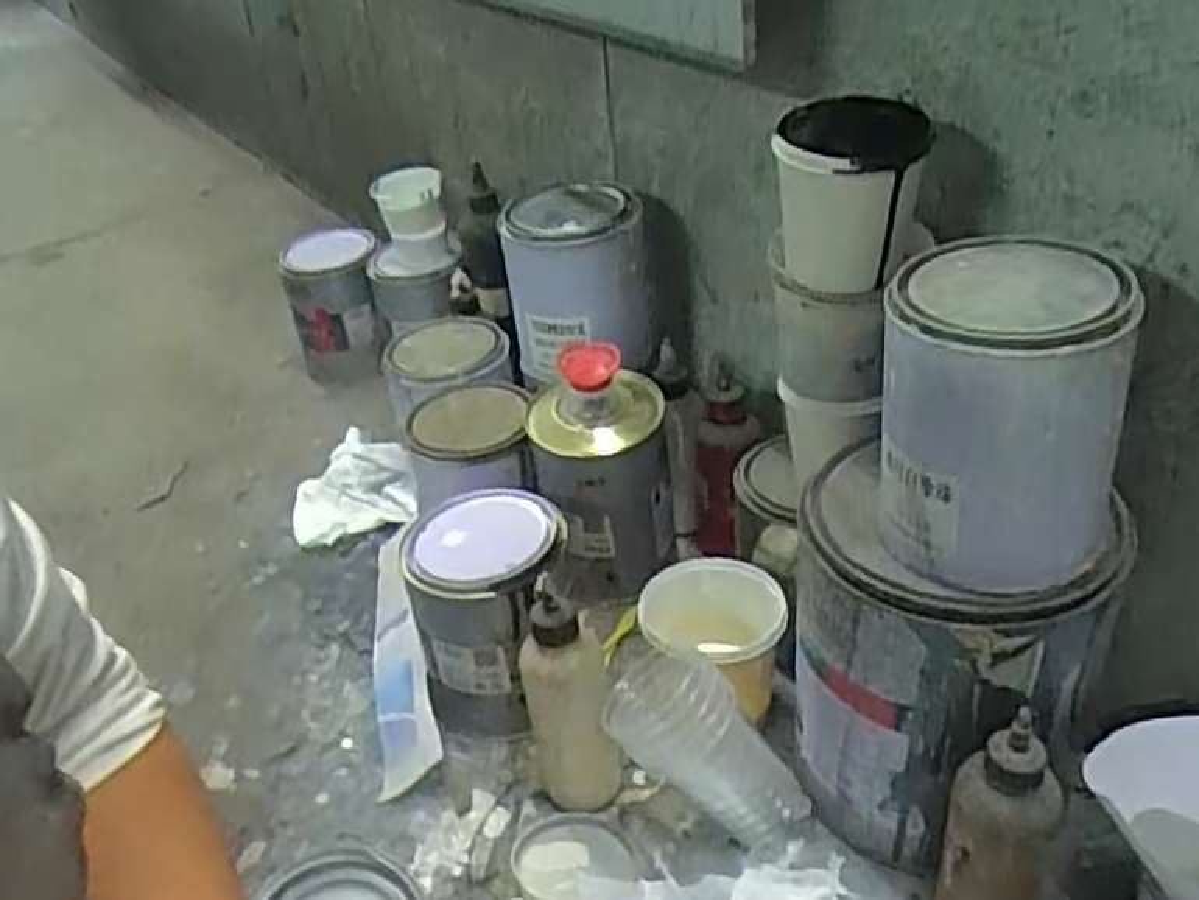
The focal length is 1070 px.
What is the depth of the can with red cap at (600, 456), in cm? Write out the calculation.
Opposite edges: (590, 341), (608, 601)
Real span ≈ 19.2 cm
Apparent span = √((608 − 590)² + (601 − 341)²) = 261 px
Depth = focal length × real span ÷ apparent span = 1070 × 19.2 ÷ 261 = 78.7 cm
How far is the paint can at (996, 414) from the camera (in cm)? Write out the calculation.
Opposite edges: (1011, 235), (1011, 593)
Real span ≈ 17.2 cm
Apparent span = 593 − 235 = 358 px
Depth = focal length × real span ÷ apparent span = 1070 × 17.2 ÷ 358 = 51.4 cm
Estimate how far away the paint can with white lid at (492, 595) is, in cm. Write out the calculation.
Opposite edges: (500, 488), (451, 731)
Real span ≈ 16.8 cm
Apparent span = √((500 − 451)² + (731 − 488)²) = 248 px
Depth = focal length × real span ÷ apparent span = 1070 × 16.8 ÷ 248 = 72.5 cm
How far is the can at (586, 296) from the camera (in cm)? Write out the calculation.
Opposite edges: (599, 181), (628, 367)
Real span ≈ 14.6 cm
Apparent span = √((628 − 599)² + (367 − 181)²) = 188 px
Depth = focal length × real span ÷ apparent span = 1070 × 14.6 ÷ 188 = 83.1 cm
